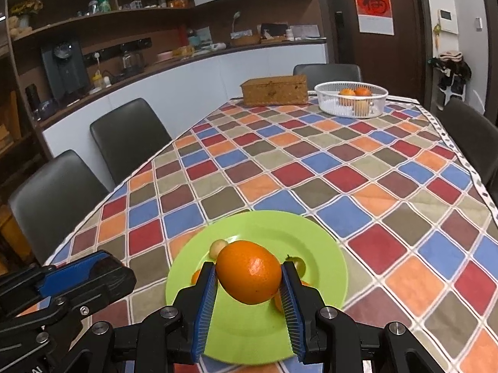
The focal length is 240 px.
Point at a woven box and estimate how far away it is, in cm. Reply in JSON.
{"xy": [279, 90], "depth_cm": 81.3}
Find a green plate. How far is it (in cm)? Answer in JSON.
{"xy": [252, 335], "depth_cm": 21.9}
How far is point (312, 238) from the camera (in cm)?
29.9
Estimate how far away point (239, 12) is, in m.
1.609
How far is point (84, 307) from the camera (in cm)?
9.1
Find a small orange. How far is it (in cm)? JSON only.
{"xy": [247, 269], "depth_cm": 10.6}
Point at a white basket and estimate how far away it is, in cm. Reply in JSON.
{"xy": [360, 107], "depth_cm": 61.5}
